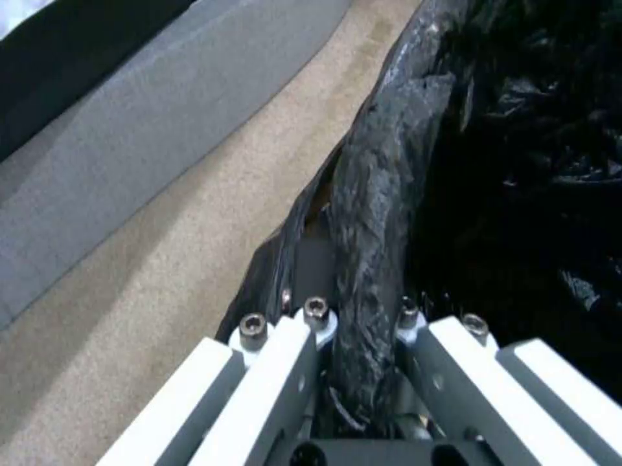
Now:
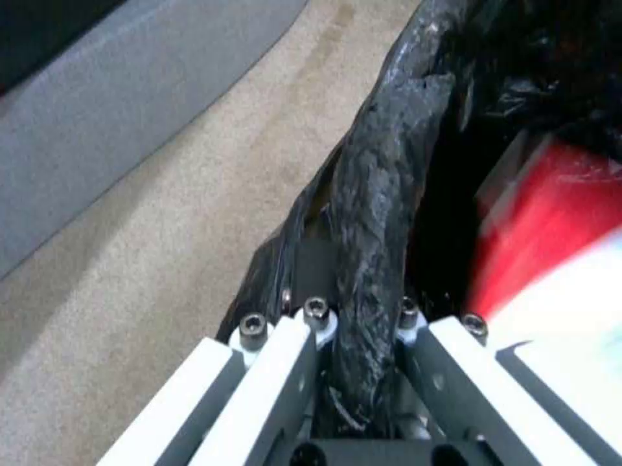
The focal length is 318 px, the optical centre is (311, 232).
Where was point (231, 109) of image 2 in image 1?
[269, 123]
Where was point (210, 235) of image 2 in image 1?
[249, 251]
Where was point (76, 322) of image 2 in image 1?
[119, 332]
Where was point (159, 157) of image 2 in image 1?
[199, 170]
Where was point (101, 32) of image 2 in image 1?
[153, 49]
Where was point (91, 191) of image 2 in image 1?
[134, 202]
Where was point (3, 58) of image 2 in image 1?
[67, 77]
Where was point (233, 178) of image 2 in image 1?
[272, 193]
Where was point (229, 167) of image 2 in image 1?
[267, 182]
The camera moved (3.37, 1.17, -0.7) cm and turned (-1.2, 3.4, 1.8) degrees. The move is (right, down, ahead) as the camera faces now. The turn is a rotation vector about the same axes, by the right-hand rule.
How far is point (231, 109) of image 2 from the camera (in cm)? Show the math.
In image 1: (269, 123)
Lens distortion: small, but non-square pixels can throw off triangulation
Estimated depth ~ 63.2 cm
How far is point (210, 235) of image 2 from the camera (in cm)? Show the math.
In image 1: (249, 251)
Lens distortion: small
Corrected for the turn = (249, 251) rotated by (1.2, -3.4, -1.8) degrees = (230, 247)
Parallax in x = 230 - 210 = 20 px
Pixels from centre = 230 - 311 = -81 px
Depth = (focal length * move right - pixels from centre * move ahead) / parallax = (318 * 3.37 - (-81) * (-0.7)) / 20 = (1071.66 - 56.7) / 20 = 1014.96 / 20 = 50.7 cm
